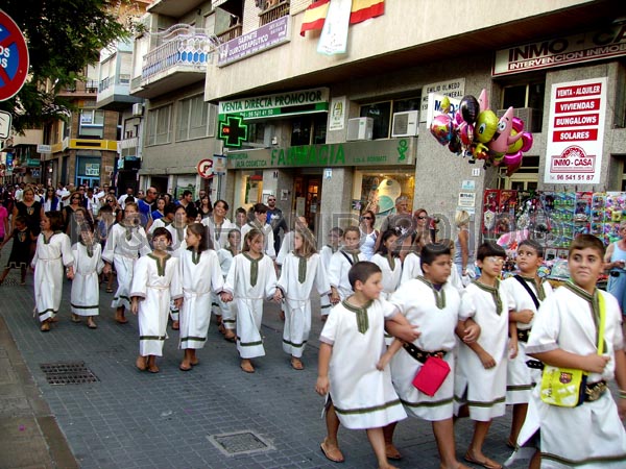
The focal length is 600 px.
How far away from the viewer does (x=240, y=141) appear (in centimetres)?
2061

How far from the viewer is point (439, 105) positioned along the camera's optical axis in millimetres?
11672

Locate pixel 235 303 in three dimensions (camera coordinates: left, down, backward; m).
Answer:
(1.08, 0.97, -8.39)

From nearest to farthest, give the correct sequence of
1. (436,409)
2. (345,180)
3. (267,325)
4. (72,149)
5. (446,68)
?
(436,409) < (267,325) < (446,68) < (345,180) < (72,149)

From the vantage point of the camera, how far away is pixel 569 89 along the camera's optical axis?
10758 mm

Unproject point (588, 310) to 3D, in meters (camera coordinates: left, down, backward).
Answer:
(-1.58, 0.43, -3.46)

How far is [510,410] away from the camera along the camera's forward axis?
614cm

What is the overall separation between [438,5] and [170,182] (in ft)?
62.2

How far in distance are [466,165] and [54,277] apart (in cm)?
826

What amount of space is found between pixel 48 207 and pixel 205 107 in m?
10.4

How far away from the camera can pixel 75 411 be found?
5.38 m

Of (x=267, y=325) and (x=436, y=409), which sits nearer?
(x=436, y=409)

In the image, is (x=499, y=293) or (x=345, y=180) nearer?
(x=499, y=293)

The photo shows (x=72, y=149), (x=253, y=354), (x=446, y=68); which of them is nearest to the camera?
(x=253, y=354)

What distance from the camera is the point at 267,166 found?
66.0 feet

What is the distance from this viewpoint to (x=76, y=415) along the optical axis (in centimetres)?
528

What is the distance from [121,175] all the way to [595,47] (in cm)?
2977

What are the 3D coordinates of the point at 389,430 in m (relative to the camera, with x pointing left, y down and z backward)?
(-0.61, 1.57, -4.80)

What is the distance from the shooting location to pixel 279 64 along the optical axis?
17.2m

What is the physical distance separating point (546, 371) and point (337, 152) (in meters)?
13.3

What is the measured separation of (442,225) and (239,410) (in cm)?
833

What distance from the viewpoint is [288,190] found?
19766 millimetres
